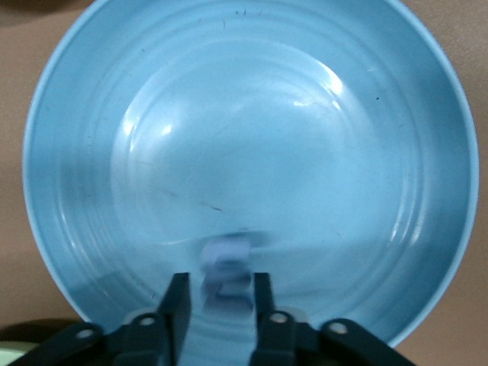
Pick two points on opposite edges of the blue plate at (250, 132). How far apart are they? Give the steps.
True size ≈ 19.9 cm
Opposite edges: (24, 166), (478, 166)
Size in the image = 478 - 24 = 454 px
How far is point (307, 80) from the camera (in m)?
0.159
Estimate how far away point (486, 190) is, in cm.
16.7
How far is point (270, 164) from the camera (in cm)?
16.8
